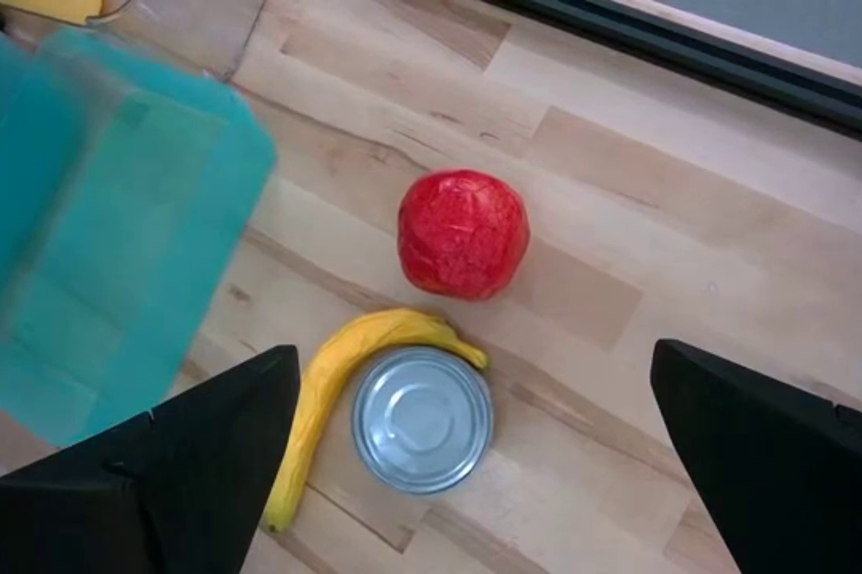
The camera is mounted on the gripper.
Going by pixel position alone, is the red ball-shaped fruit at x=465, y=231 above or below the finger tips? In the picture, the red ball-shaped fruit at x=465, y=231 is above the finger tips.
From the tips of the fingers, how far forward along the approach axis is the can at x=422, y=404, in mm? Estimated 172 millimetres.
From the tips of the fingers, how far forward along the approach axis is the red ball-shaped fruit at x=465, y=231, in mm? Estimated 173 millimetres.
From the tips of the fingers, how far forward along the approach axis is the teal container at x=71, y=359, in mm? Estimated 269 millimetres.
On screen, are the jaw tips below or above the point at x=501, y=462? In the shot, the jaw tips are above the point at x=501, y=462.
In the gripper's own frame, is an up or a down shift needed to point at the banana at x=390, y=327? Move the gripper down.
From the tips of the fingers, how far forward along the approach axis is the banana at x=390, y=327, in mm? Estimated 198 millimetres.
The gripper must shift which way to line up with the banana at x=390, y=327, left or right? Left, that's it.
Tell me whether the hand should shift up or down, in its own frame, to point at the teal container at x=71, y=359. Move the gripper down.
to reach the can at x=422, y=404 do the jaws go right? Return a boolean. False
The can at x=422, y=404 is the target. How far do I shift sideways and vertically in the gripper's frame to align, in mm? It's 20 millimetres to the left and 120 millimetres down.
